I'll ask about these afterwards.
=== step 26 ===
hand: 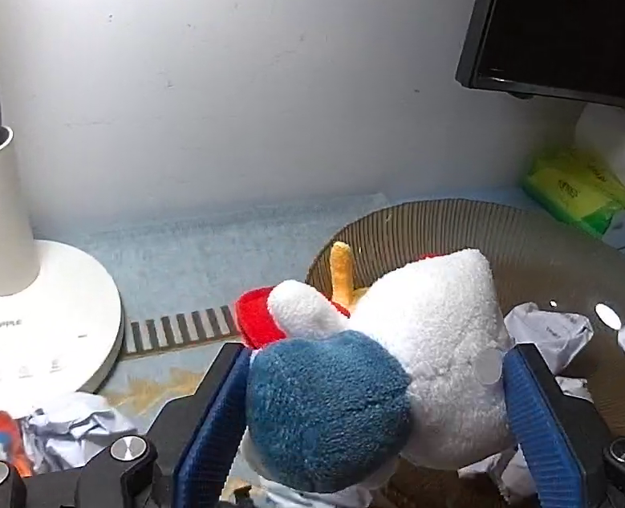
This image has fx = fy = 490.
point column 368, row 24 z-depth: 35.8 cm
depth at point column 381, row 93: 40.3 cm
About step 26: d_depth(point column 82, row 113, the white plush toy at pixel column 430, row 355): 20.8 cm
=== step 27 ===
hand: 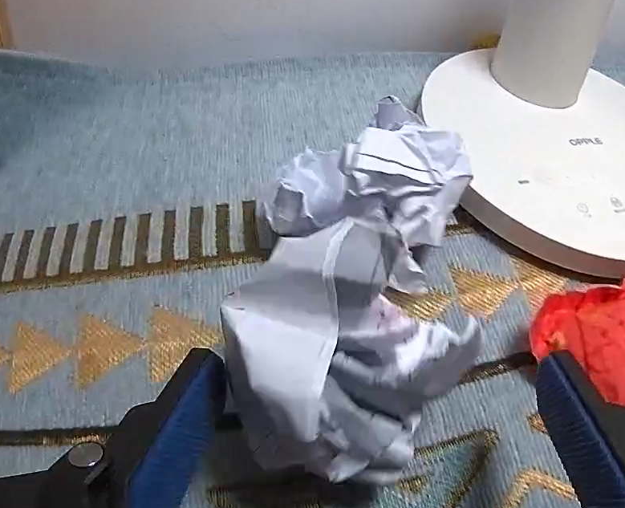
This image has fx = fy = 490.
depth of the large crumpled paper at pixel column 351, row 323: 10.1 cm
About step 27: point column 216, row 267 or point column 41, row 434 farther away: point column 216, row 267
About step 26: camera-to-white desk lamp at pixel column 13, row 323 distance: 26.4 cm
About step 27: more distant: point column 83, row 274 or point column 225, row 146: point column 225, row 146
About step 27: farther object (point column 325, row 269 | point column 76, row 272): point column 76, row 272
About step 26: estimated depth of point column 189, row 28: 30.8 cm
